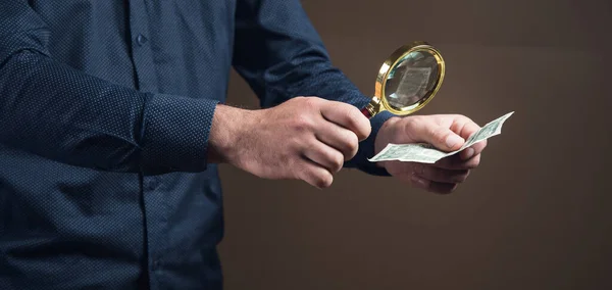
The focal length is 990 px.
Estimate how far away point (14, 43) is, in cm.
87.4
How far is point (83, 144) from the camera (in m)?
0.873
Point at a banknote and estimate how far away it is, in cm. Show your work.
Location: (434, 152)
Edge pixels: (369, 160), (513, 112)
Apparent span = √((513 − 369)² + (160 − 112)²) = 152 px
True span ≈ 14.1 cm
Distance = focal length × true span ÷ apparent span = 990 × 14.1 ÷ 152 = 91.8 cm
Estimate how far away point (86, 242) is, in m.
0.994
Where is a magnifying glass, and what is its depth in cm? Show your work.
Location: (407, 80)
Edge pixels: (369, 117), (437, 49)
Apparent span = √((437 − 369)² + (117 − 49)²) = 96 px
True span ≈ 9.0 cm
Distance = focal length × true span ÷ apparent span = 990 × 9.0 ÷ 96 = 92.8 cm
